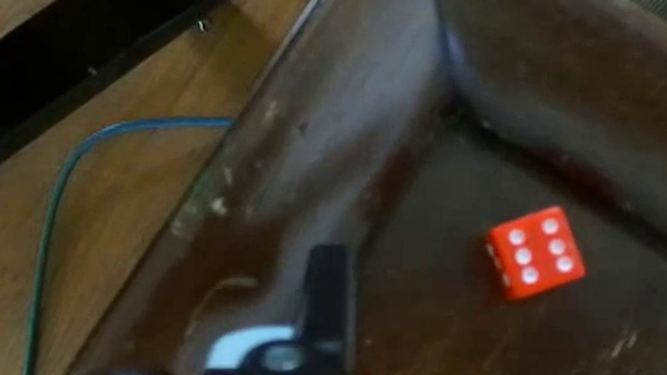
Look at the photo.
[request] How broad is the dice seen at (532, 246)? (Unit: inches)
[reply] 0.6 inches
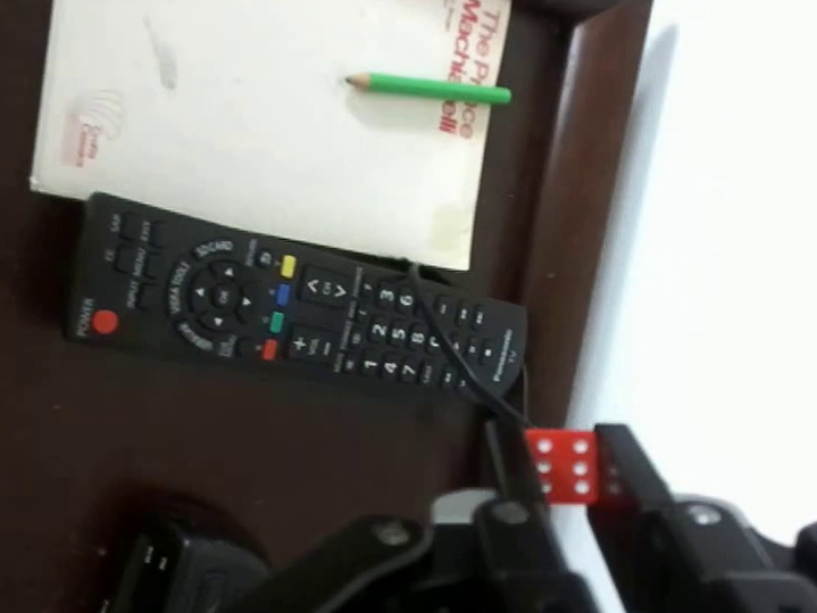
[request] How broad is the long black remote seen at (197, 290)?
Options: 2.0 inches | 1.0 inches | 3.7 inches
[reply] 2.0 inches
